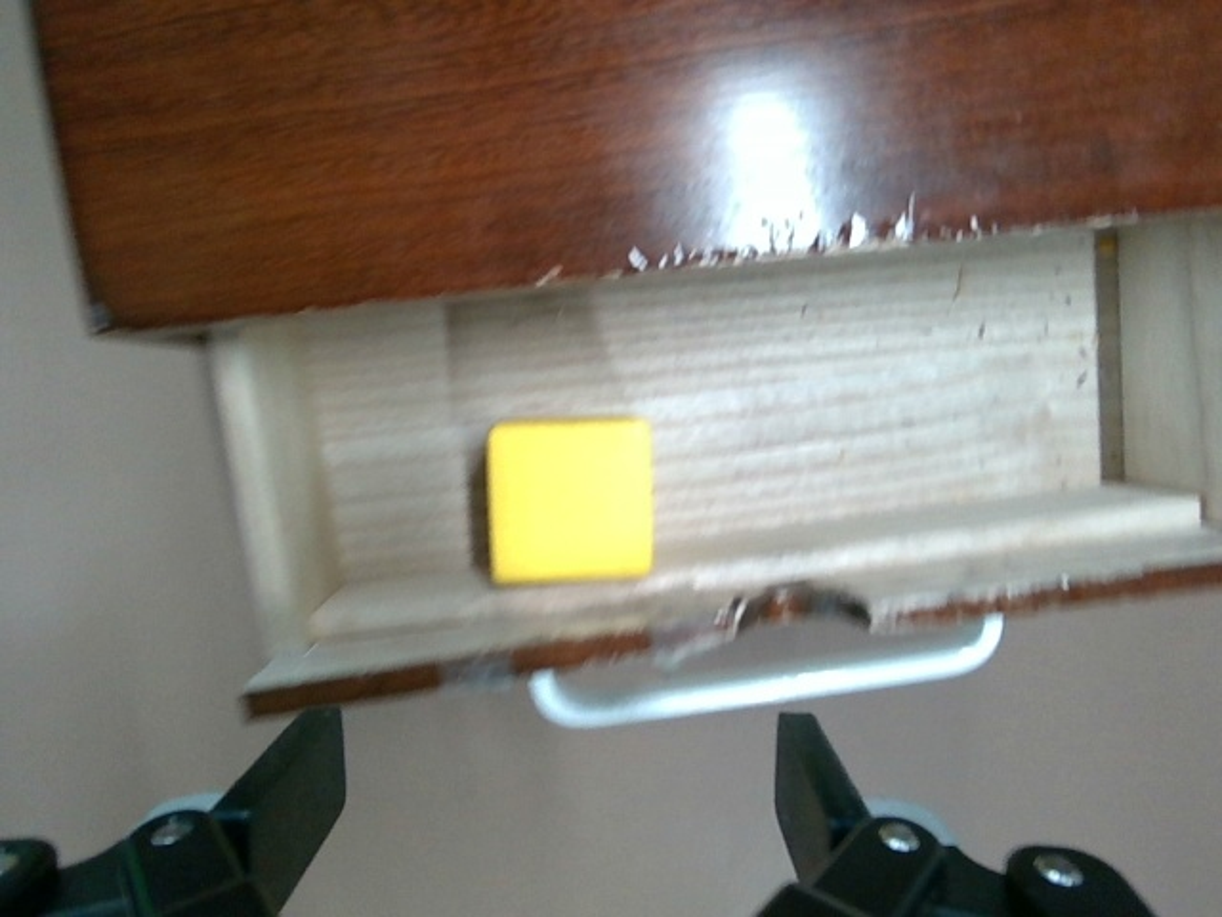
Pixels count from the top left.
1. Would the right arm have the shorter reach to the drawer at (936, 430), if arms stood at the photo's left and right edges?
yes
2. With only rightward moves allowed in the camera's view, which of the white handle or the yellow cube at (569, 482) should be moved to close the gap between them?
the yellow cube
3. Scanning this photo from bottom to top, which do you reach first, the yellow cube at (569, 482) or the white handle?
the white handle
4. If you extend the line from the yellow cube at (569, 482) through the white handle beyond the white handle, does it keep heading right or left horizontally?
right
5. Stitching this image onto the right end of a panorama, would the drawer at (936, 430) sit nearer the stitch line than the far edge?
no
